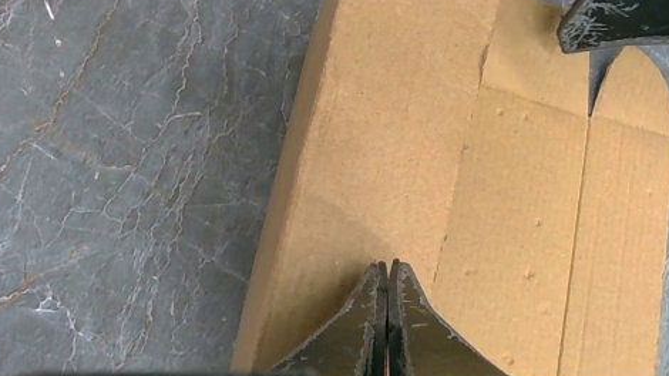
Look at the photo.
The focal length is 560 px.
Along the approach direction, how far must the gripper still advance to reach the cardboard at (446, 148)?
approximately 37 mm
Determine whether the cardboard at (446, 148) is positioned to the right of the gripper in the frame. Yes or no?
yes
